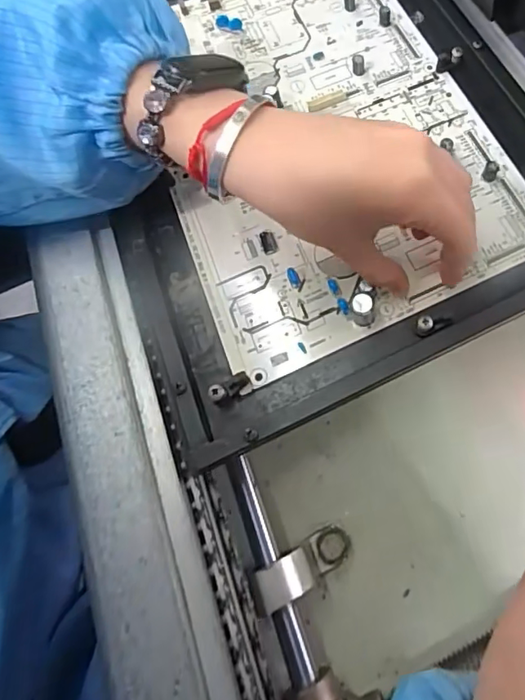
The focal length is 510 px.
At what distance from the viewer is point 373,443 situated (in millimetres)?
364

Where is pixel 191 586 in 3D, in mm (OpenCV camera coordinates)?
(-26, 94, 271)

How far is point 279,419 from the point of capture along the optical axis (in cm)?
26.8

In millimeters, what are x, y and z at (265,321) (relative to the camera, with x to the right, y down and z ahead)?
(4, -21, 289)

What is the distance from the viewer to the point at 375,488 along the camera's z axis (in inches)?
14.20

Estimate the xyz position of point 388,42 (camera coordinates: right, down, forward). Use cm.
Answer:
(8.6, -21.8, 30.9)

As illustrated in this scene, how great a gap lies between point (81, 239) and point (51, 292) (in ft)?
0.107

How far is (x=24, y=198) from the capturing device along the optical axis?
0.892 ft

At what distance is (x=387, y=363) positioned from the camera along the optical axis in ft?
0.858

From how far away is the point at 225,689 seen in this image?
261 mm

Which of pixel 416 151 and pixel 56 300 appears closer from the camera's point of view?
pixel 416 151

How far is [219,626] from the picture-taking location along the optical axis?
0.887 feet

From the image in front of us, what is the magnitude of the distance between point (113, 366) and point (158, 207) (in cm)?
9.6

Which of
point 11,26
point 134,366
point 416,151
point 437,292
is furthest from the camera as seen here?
point 134,366

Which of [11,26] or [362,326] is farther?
[362,326]

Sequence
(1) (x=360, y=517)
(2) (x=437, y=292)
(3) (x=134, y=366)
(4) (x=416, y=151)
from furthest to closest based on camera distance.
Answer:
(1) (x=360, y=517) → (3) (x=134, y=366) → (2) (x=437, y=292) → (4) (x=416, y=151)

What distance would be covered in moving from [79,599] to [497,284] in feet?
1.033

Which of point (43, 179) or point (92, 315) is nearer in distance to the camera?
point (43, 179)

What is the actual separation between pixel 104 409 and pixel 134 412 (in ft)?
0.046

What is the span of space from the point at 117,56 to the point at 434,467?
0.991ft

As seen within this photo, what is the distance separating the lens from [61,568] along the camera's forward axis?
386 millimetres

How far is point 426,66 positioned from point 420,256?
5.58 inches

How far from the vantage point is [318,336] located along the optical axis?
281mm
